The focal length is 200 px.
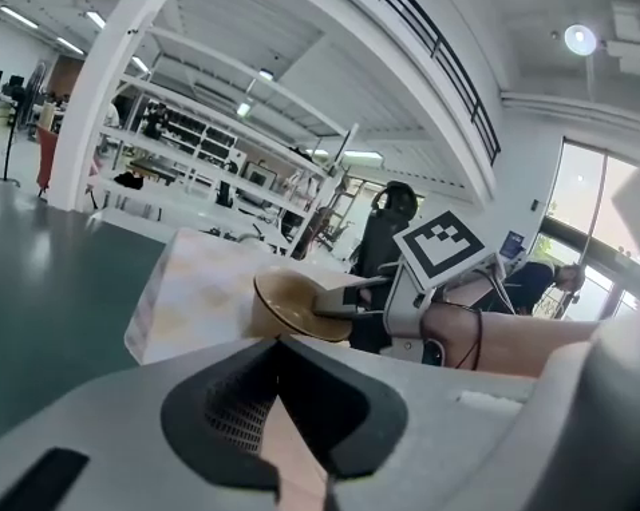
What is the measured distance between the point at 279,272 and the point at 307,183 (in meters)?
2.179

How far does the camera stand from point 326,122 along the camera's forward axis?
1.550 m

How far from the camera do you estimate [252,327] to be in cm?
20.9

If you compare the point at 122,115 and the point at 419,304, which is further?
the point at 122,115

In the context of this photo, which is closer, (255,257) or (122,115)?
(255,257)

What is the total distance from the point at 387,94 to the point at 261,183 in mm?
2067

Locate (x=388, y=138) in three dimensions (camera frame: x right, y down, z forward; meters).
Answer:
(1.221, -1.911, 3.079)

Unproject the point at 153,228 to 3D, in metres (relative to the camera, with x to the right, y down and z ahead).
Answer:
(-1.773, -0.266, 1.707)

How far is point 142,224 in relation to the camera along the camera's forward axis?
1.623 metres

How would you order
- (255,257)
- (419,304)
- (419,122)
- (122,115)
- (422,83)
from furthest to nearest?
(122,115)
(419,122)
(422,83)
(255,257)
(419,304)

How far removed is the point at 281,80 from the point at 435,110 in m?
2.230

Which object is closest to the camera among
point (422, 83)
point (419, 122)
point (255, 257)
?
point (255, 257)

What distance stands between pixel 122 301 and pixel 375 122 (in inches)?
155.73

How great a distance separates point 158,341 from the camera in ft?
0.412

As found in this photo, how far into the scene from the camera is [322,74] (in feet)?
7.371

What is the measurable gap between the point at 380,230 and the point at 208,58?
1.776m

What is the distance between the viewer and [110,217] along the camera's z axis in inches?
51.67

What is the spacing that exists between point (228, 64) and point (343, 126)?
3.215 meters

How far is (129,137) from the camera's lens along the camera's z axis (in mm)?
950

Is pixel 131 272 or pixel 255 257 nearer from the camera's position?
pixel 255 257

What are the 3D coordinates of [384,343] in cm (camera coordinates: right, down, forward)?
(6.3, 8.2, 18.8)

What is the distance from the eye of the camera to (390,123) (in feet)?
9.515

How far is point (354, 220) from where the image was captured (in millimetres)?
5802
